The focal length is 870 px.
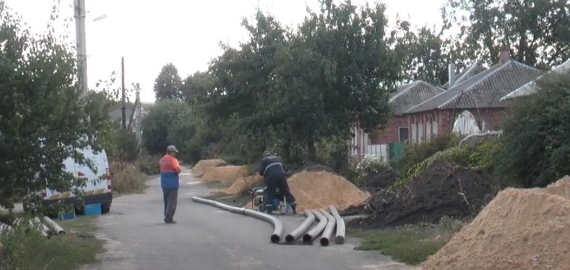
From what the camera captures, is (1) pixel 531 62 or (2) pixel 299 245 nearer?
(2) pixel 299 245

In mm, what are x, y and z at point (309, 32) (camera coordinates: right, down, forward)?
(874, -3676, 31397)

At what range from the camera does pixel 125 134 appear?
167 ft

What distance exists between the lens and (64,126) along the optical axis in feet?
43.3

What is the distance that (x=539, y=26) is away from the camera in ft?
200

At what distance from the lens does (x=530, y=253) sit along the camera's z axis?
35.8 feet

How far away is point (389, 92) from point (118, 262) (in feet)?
68.4

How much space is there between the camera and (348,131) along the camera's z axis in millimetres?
32661

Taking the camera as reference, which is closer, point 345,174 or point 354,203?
point 354,203

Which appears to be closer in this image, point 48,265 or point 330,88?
point 48,265

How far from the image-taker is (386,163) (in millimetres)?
37570

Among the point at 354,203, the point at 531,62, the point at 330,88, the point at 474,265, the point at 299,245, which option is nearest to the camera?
the point at 474,265

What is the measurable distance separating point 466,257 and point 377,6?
70.0ft

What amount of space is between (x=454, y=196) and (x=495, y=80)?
34.1 meters

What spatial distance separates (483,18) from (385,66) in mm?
31824

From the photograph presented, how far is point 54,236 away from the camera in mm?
15404

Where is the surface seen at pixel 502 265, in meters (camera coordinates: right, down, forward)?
(2.72, 1.62, 10.89)

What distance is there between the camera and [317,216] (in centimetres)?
1906

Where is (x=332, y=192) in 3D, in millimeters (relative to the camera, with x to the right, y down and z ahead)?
(1411, 1706, 25860)

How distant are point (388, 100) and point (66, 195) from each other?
1603cm

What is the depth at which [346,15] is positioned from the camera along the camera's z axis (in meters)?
31.4

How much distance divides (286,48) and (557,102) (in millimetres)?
15524

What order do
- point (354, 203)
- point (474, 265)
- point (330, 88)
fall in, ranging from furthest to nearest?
1. point (330, 88)
2. point (354, 203)
3. point (474, 265)
